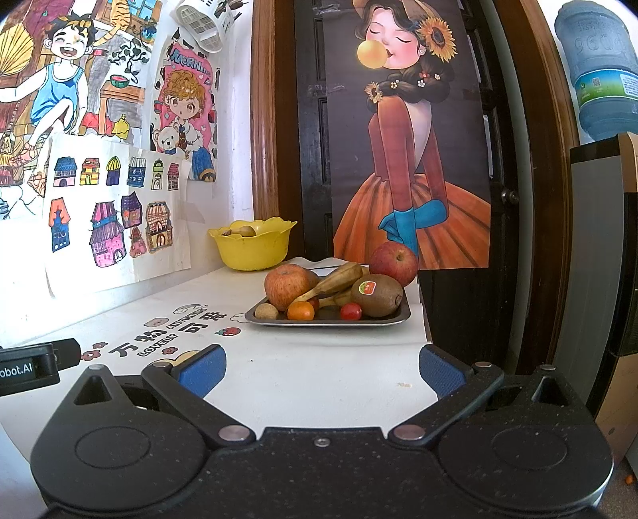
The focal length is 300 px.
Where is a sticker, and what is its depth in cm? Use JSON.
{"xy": [366, 287], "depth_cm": 36.6}
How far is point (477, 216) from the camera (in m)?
1.01
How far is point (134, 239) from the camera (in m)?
0.49
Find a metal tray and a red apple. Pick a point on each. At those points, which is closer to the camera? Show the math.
Metal tray: pixel (395, 317), depth ≈ 33.6 cm
Red apple: pixel (393, 258), depth ≈ 40.6 cm
Comparison: 33.6 < 40.6
Closer: metal tray
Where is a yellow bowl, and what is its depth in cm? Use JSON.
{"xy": [262, 251], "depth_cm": 68.3}
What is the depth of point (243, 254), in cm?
67.6
